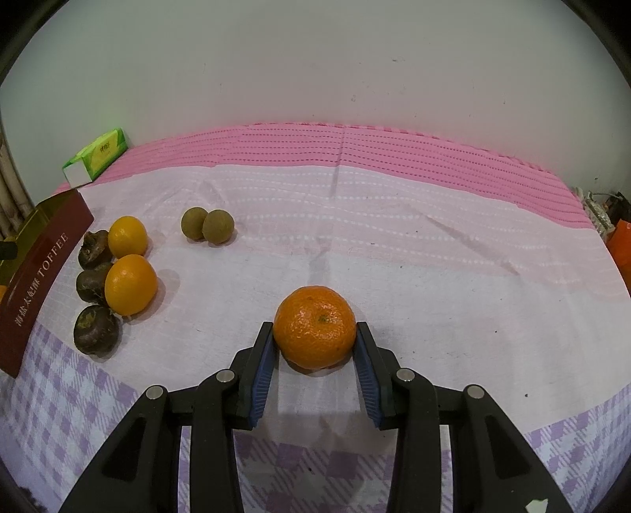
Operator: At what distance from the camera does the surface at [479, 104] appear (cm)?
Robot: Depth: 25 centimeters.
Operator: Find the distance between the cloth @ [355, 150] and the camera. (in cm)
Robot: The camera is 27 centimeters from the cloth @ [355, 150].
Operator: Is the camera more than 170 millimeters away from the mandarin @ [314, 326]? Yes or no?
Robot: no
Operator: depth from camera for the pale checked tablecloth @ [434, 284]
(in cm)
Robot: The pale checked tablecloth @ [434, 284] sits about 14 centimeters away.
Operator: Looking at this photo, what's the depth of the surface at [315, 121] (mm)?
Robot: It's roughly 333 millimeters from the lens.
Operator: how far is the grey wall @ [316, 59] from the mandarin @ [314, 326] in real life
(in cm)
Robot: Approximately 36 centimeters.
